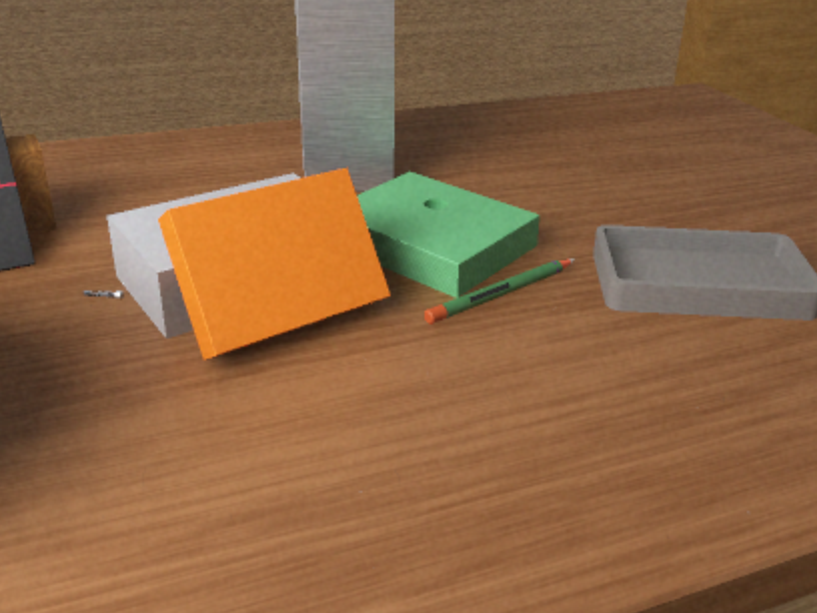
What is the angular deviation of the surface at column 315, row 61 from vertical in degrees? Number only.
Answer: 0
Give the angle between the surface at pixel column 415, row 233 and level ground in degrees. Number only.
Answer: 1
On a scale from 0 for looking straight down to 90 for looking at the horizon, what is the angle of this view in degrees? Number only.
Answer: 58
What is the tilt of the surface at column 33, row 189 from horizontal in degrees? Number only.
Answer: 90
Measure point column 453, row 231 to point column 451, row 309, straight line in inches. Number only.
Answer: 2.6
